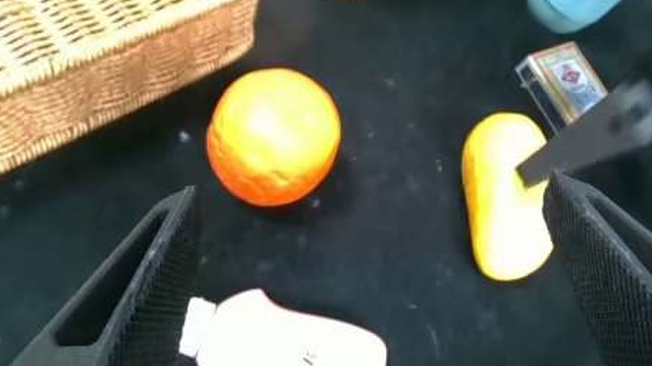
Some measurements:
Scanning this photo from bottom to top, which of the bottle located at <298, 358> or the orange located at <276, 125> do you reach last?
the orange
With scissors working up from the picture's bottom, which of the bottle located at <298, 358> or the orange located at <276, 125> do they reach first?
the bottle
